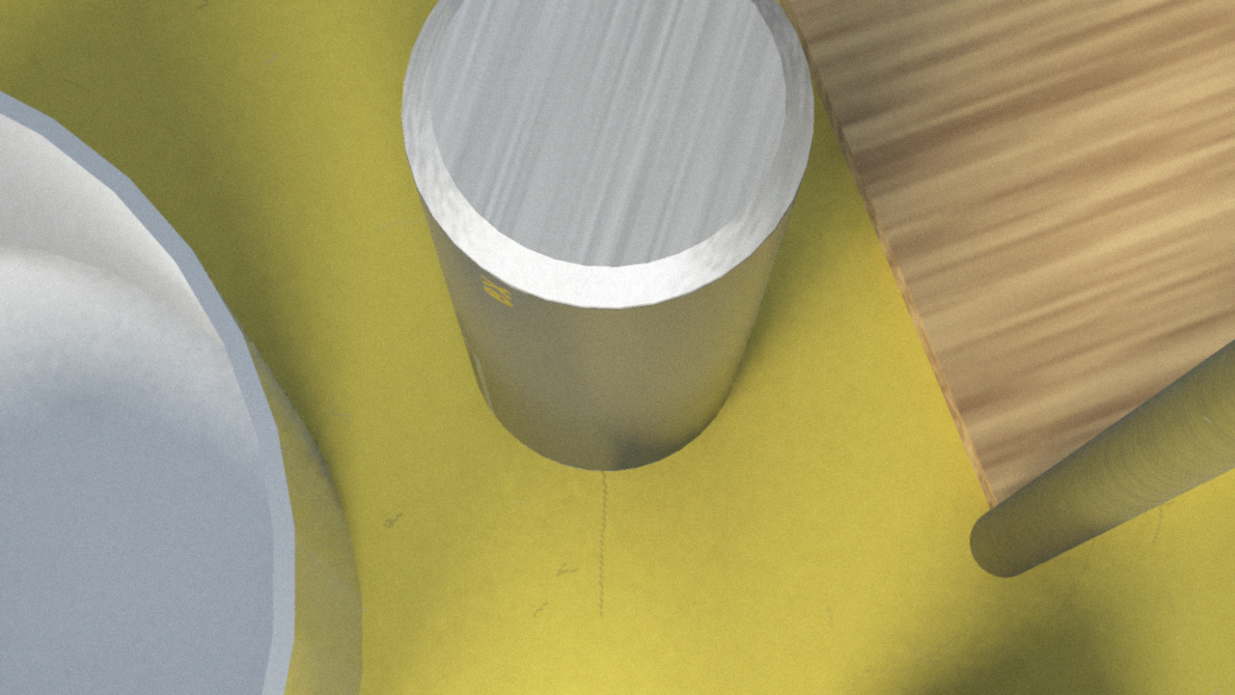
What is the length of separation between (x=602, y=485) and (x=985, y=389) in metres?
0.08

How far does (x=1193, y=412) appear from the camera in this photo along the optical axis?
0.22 meters

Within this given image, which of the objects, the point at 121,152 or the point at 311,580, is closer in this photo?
the point at 311,580

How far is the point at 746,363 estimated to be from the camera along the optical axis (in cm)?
36.3

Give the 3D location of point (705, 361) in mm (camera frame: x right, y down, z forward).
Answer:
(13, 2, 282)

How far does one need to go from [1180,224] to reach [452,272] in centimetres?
17.2

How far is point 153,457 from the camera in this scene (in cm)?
35.4

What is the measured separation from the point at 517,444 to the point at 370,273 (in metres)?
0.04

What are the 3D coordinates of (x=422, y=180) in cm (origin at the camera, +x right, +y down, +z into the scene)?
(-2.5, -2.1, 23.4)

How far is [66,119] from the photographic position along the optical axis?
374 millimetres

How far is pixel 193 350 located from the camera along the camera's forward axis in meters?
0.36

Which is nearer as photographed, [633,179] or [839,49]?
[633,179]

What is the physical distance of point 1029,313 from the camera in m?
0.36

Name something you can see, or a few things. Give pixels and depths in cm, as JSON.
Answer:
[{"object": "can", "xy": [607, 206], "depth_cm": 23.0}]

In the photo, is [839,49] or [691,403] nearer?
[691,403]

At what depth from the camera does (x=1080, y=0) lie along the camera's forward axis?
374 mm

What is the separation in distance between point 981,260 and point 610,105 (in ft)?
0.48

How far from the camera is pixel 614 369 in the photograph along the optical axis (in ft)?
0.87
